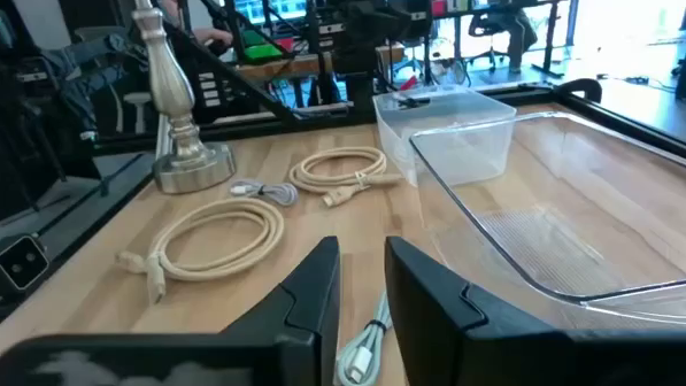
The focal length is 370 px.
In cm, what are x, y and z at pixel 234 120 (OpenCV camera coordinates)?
(-23.8, -16.1, 82.2)

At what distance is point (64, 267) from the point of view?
40.5cm

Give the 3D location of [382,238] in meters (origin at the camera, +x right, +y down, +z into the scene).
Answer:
(0.040, 0.047, 0.387)

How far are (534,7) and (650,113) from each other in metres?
1.712

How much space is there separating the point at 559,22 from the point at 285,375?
498.6cm

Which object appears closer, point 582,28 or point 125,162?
point 125,162

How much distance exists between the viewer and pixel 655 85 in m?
3.166

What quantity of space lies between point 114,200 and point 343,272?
15.51 inches

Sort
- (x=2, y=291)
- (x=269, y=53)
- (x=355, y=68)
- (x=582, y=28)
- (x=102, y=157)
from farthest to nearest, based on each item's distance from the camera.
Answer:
(x=582, y=28) > (x=269, y=53) > (x=102, y=157) > (x=355, y=68) > (x=2, y=291)

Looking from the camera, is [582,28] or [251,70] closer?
[251,70]

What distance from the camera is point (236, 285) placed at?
1.139ft

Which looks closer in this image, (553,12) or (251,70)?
(251,70)

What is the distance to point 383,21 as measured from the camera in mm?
513

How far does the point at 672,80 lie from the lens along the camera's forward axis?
3142mm

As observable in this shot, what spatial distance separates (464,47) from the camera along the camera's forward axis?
385.5cm

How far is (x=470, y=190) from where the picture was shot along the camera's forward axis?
0.454m

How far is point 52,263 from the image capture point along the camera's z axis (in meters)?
0.404

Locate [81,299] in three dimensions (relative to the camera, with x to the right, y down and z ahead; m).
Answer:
(-0.252, 0.102, 0.352)

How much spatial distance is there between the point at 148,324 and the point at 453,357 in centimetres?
31.9

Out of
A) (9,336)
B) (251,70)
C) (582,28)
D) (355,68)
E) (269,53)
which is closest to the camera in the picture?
(9,336)

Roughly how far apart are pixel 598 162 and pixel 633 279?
0.748 feet

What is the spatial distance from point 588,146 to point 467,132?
224 millimetres

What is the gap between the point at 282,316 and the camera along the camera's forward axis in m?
0.063
